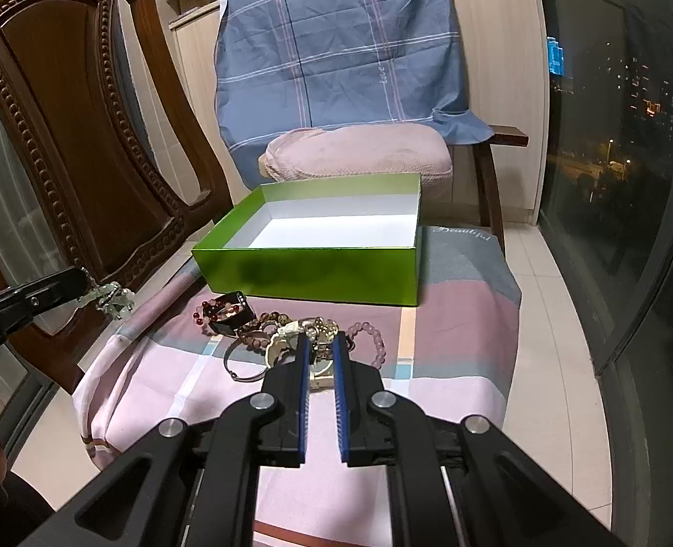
distance camera pixel (515, 339)
Use a full sentence.
Answer:
The range from the camera to pixel (515, 339) is 289 millimeters.
distance camera the cloth-covered seat near (455, 388)
Use a full sentence.
Answer:
The range from the camera to the cloth-covered seat near (455, 388) is 225 millimeters.
distance camera the blue plaid cloth near (342, 54)
Use a full sentence.
Answer:
The range from the camera to the blue plaid cloth near (342, 54) is 873 millimeters.
